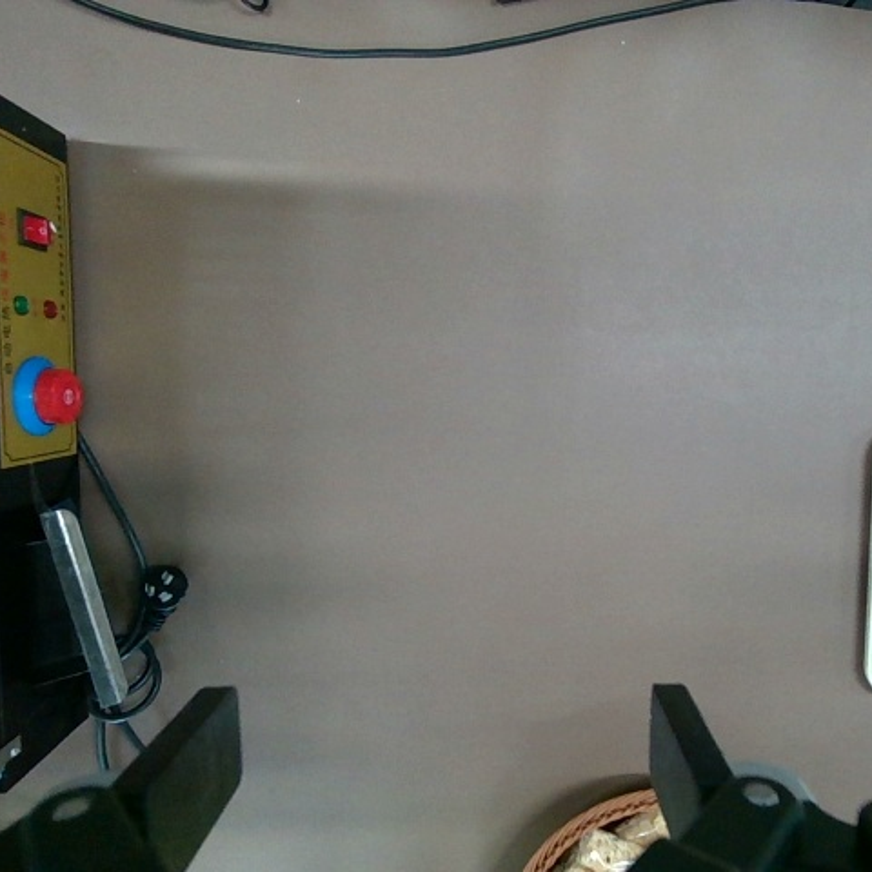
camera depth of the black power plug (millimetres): 564
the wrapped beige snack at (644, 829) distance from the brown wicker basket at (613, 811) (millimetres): 30
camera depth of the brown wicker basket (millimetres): 614
